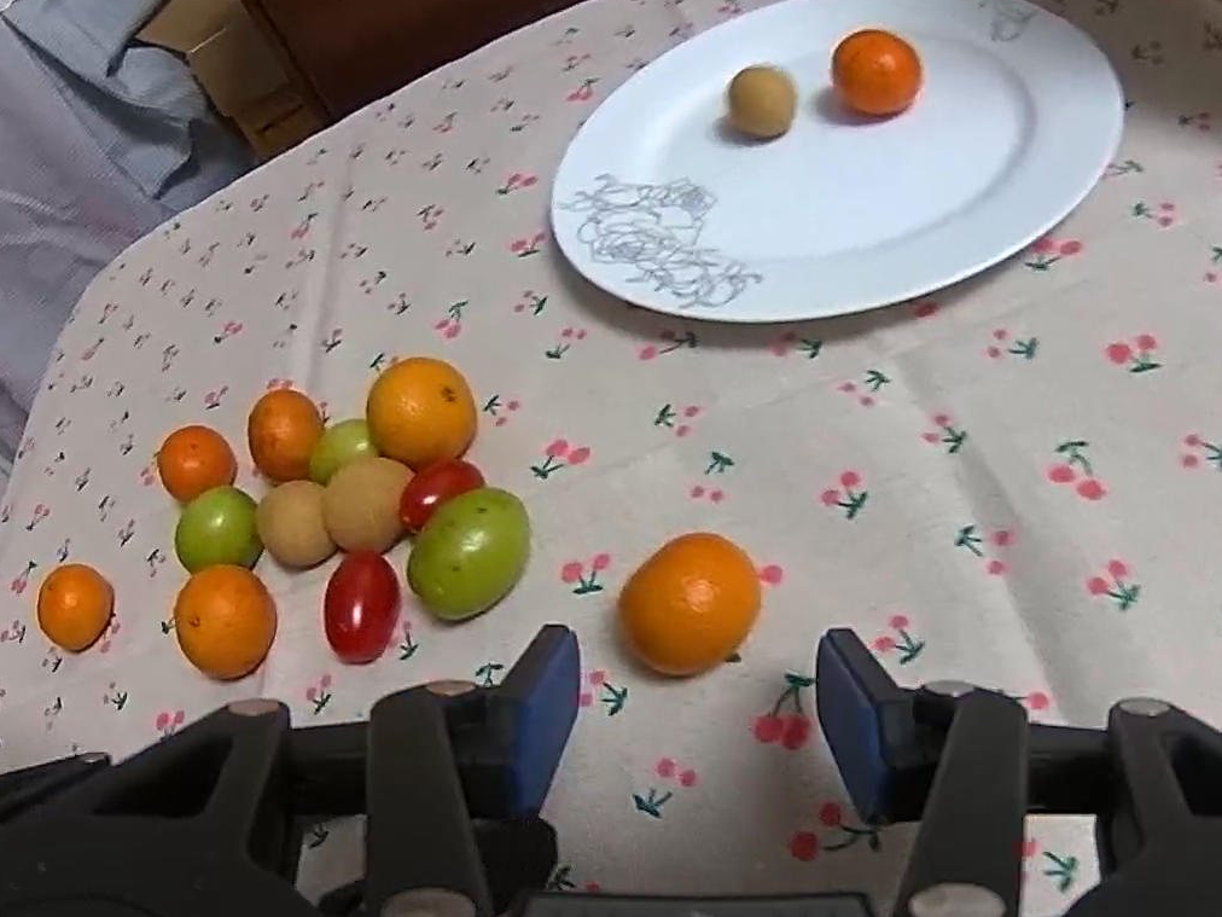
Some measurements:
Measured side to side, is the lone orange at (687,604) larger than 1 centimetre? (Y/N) Y
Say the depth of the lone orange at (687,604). ~18.4 centimetres
